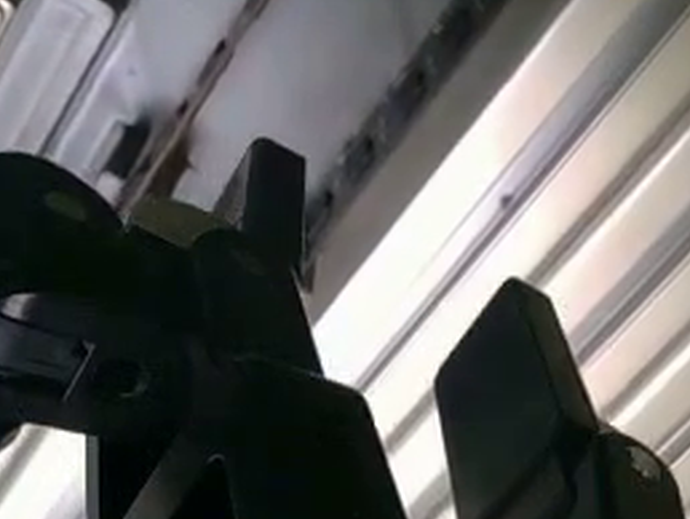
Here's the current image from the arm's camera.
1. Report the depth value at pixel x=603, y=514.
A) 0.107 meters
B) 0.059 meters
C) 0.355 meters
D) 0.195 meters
A
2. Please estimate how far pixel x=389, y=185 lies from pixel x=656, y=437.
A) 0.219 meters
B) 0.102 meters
B
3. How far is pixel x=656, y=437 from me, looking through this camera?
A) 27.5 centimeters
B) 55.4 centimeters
A
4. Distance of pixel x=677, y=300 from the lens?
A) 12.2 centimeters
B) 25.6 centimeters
B
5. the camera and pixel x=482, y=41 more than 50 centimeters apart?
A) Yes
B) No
B
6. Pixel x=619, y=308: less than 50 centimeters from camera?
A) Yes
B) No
A
